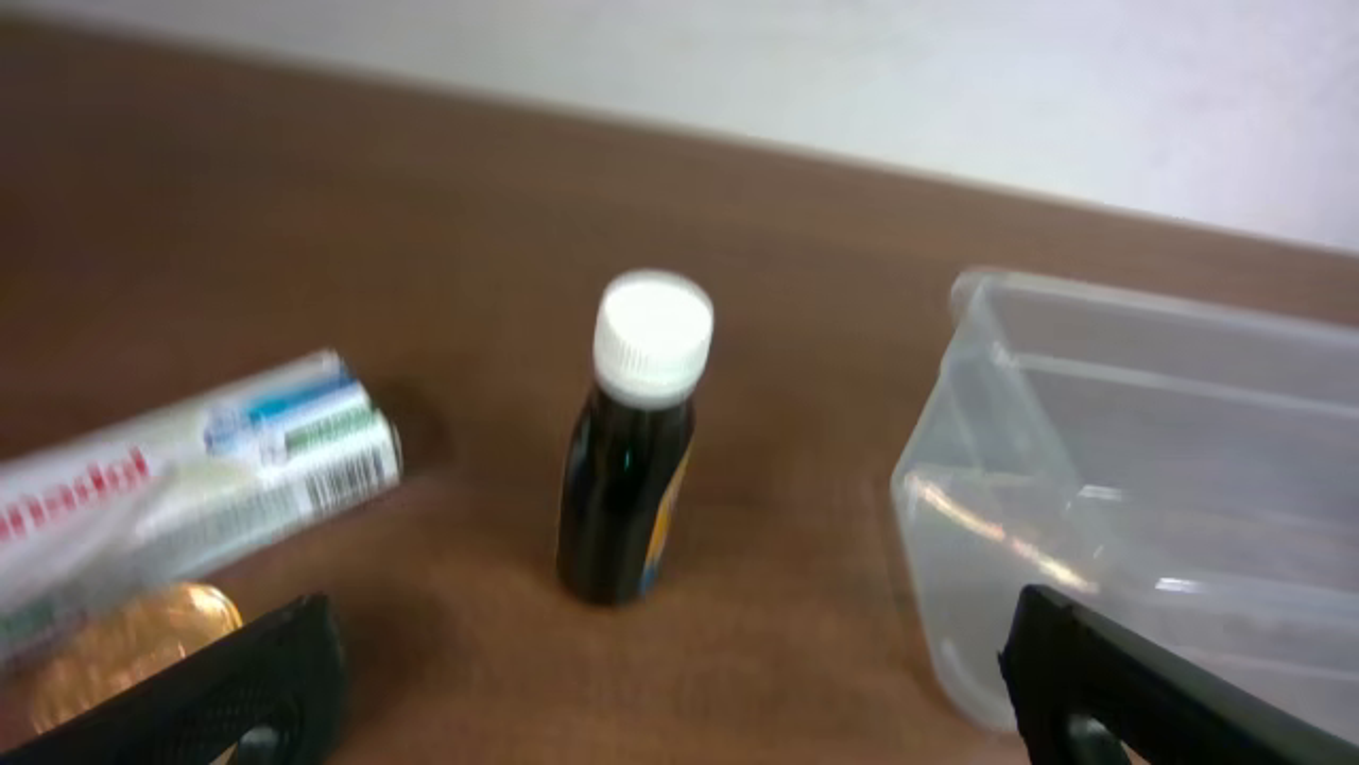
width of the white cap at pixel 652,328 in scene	1.1 in.
